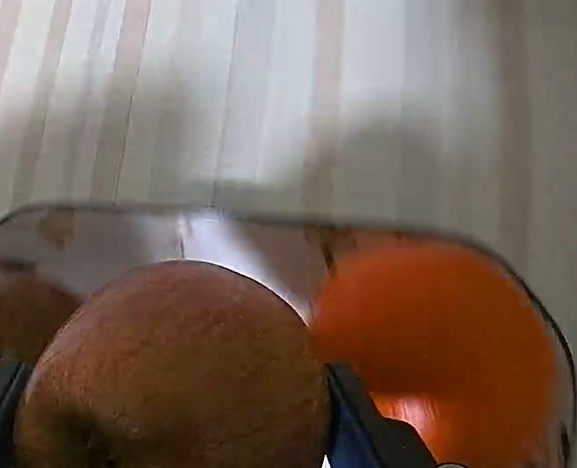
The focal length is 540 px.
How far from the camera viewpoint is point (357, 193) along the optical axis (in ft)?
0.704

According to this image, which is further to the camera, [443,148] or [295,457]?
[443,148]

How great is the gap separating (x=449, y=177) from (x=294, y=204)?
64 millimetres

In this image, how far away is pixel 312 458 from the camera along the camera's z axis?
92 mm

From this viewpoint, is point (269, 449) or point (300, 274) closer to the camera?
point (269, 449)

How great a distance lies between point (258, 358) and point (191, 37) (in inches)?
7.25

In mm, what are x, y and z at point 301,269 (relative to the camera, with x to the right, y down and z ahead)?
(5, 12, 195)

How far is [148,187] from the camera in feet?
0.740

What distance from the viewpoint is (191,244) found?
0.673 ft

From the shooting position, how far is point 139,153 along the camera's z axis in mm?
228

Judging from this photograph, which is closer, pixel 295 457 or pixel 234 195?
pixel 295 457

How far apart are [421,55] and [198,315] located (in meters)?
0.173

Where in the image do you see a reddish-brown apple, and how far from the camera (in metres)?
[173, 420], 0.079 metres

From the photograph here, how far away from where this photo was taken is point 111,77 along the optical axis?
23.4 centimetres

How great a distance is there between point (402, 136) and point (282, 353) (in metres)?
0.145

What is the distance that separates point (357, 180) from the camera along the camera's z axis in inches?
8.48

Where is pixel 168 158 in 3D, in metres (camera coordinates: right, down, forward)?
(-0.051, -0.032, 0.226)

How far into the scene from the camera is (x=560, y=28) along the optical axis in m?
0.212
